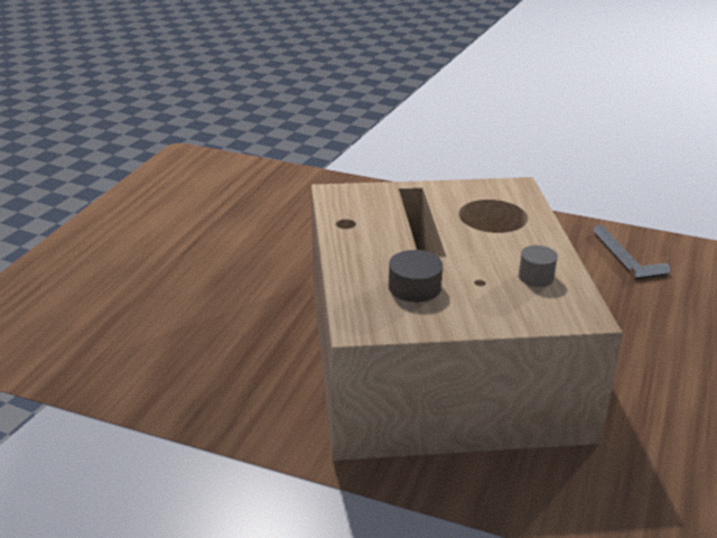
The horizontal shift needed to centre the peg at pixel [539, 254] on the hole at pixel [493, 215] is 5.8 cm.
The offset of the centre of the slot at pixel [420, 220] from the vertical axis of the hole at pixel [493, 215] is 3.7 cm.
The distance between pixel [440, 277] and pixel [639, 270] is 17.9 cm.
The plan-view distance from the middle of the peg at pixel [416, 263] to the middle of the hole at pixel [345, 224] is 6.4 cm.
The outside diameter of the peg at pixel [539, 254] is 1.6 cm.
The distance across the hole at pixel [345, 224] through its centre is 1.0 cm.
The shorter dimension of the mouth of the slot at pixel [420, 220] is 1.3 cm.
